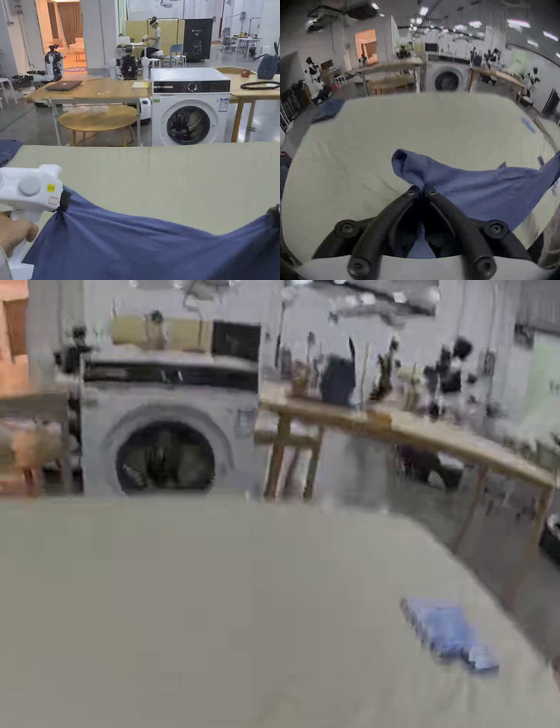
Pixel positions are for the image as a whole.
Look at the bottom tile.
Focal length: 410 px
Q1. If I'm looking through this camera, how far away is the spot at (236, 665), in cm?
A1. Approximately 46.2 centimeters.

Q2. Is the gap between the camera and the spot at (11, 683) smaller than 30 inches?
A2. yes

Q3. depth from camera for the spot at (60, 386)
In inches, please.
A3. It's 52.5 inches away.

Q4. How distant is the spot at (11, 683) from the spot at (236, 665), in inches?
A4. 10.7 inches or so.

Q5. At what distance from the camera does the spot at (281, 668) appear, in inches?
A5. 18.7 inches, roughly.

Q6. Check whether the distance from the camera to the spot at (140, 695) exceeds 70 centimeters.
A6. no

